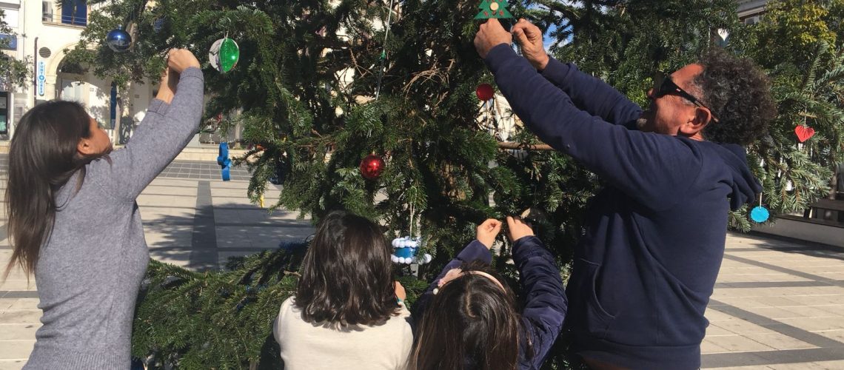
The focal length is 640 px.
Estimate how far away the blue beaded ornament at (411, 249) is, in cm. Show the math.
Endpoints: (391, 256), (432, 256)
Real size ~ 13.6 cm
Size in pixels = 432 - 391 = 41 px
Depth = focal length * real size / size in pixels = 640 * 13.6 / 41 = 212.3 cm
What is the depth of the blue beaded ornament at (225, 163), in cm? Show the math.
Endpoints: (221, 142), (228, 181)
Real size ~ 19.1 cm
Size in pixels = sqrt((228 - 221)**2 + (181 - 142)**2) = 40 px
Depth = focal length * real size / size in pixels = 640 * 19.1 / 40 = 305.6 cm
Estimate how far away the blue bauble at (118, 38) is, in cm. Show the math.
Endpoints: (105, 40), (131, 40)
Real size ~ 11.5 cm
Size in pixels = 131 - 105 = 26 px
Depth = focal length * real size / size in pixels = 640 * 11.5 / 26 = 283.1 cm
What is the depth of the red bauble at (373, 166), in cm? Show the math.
Endpoints: (359, 166), (384, 166)
Real size ~ 8.3 cm
Size in pixels = 384 - 359 = 25 px
Depth = focal length * real size / size in pixels = 640 * 8.3 / 25 = 212.5 cm
